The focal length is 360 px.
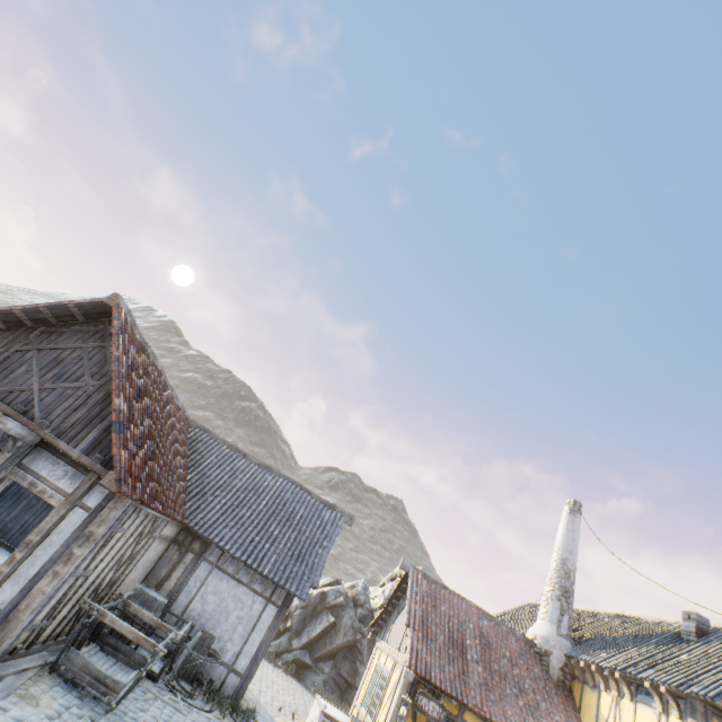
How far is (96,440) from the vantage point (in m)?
7.16

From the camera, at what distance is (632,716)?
1080 cm

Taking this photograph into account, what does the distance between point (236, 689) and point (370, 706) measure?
506 centimetres

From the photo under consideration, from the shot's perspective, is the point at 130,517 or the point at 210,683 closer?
the point at 130,517

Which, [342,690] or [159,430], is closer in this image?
[159,430]

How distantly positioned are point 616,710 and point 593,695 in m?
0.97

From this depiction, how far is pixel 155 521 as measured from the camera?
351 inches

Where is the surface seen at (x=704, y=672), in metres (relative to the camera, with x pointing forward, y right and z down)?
(10.02, 9.53, 8.65)

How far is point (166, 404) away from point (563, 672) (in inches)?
664

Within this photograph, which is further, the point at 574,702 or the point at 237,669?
the point at 574,702

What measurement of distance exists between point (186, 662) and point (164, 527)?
11.9ft

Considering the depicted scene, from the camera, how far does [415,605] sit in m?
12.9

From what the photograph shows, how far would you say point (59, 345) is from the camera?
7906 mm

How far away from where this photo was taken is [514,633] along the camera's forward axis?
1402 cm

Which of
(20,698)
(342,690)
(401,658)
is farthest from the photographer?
(342,690)

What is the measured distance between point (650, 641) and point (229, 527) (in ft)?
49.4

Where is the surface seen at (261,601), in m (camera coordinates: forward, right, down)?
(11.00, -3.04, 7.34)

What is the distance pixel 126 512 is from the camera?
7277mm

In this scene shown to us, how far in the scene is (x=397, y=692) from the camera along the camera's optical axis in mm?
10961

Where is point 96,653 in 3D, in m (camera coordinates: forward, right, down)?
(7.88, -5.77, 6.39)

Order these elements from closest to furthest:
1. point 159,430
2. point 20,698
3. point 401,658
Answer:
point 20,698 < point 159,430 < point 401,658

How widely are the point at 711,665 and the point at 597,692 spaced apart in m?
3.68

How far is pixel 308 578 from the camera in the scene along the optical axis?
11125 millimetres
